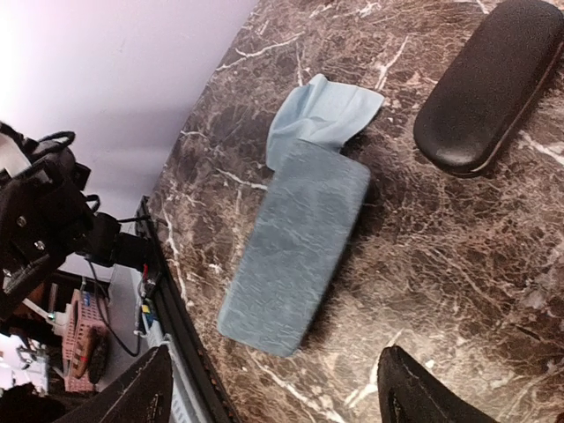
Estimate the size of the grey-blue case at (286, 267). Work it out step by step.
Actual span ≈ 15.5 cm
Opposite edges: (255, 347), (332, 152)
Span in pixels = √((332 - 255)² + (347 - 152)²) = 210 px
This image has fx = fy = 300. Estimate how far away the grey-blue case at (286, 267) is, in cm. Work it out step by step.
Distance from the camera = focal length × actual span / span in pixels = 300 × 15.5 / 210 = 22.1 cm
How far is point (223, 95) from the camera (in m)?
0.530
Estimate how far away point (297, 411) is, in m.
0.214
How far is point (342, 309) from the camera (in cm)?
22.0
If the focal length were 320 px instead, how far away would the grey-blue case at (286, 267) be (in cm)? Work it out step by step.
Distance from the camera = focal length × actual span / span in pixels = 320 × 15.5 / 210 = 23.6 cm
